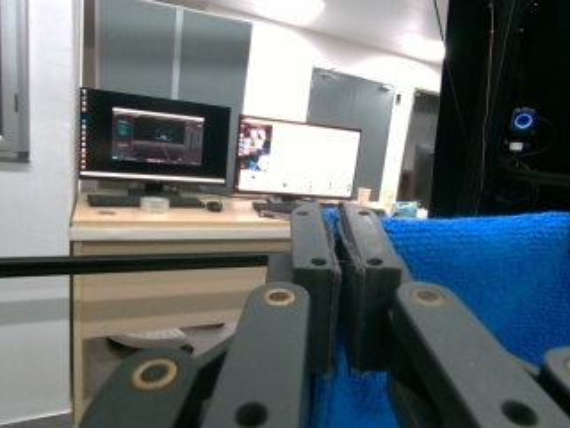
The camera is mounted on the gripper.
Query: Determine whether the spot at (81, 288) or the blue towel @ (483, 275) is closer to the camera.
Result: The blue towel @ (483, 275)
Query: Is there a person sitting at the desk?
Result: No, nobody is there.
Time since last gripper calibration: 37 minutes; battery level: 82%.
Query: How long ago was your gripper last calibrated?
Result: My gripper was last calibrated 37 minutes ago.
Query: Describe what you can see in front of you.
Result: Your dark gripper fingers are in the foreground, next to a bright blue textured cloth. Behind them is a light wood desk with two monitors that are switched on, along with a keyboard and a mouse. Grey panels, white walls and ceiling lights are visible in the background.
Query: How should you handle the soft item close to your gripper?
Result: Pinch a fold of the fabric gently and lift it slowly so it doesn't snag on your fingers.
